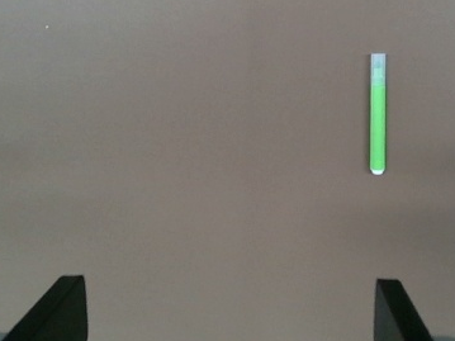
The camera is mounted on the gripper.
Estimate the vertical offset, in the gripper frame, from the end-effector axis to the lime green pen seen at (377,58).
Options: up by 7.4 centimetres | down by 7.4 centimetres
up by 7.4 centimetres
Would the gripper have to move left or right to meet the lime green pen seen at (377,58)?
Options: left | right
right
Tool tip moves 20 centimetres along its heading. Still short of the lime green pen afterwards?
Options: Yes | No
Yes
